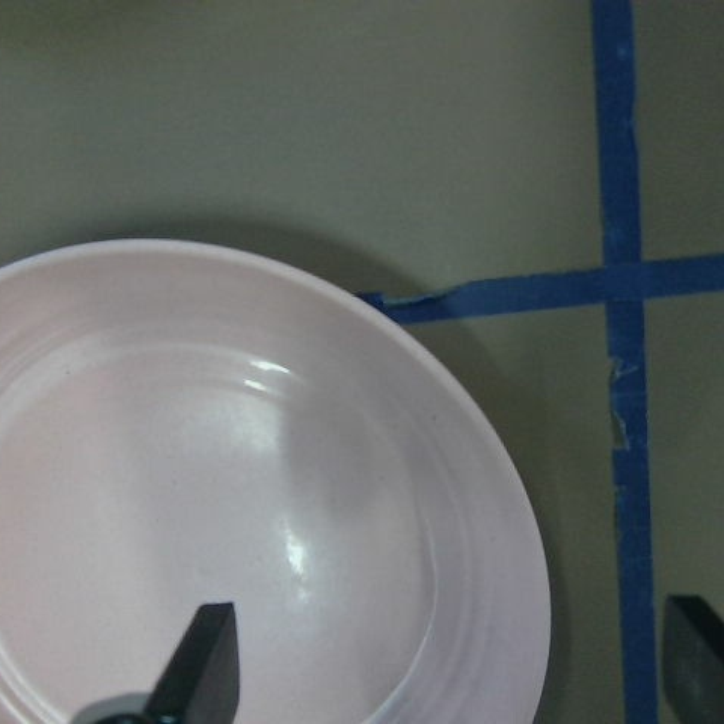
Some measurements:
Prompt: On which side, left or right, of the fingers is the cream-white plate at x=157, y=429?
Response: left

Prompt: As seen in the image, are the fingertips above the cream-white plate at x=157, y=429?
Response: no

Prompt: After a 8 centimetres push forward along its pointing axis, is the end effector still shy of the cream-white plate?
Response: no

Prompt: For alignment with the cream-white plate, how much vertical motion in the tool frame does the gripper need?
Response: up by 3.3 centimetres

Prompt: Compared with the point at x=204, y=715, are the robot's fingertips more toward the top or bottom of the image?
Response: top

